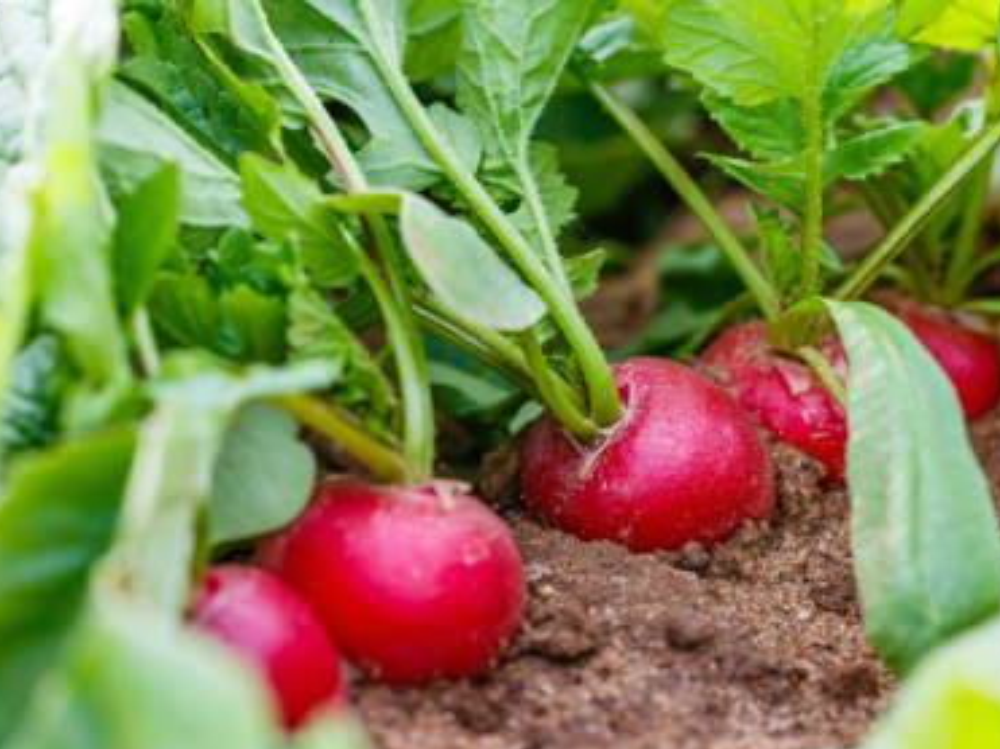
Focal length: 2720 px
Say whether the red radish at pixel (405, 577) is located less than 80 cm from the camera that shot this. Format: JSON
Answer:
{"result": true}
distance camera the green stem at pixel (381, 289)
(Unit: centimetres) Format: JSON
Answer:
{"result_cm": 38.0}
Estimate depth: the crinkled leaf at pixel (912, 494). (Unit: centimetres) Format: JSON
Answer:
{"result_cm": 35.0}
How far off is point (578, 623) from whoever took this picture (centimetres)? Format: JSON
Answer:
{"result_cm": 37.5}
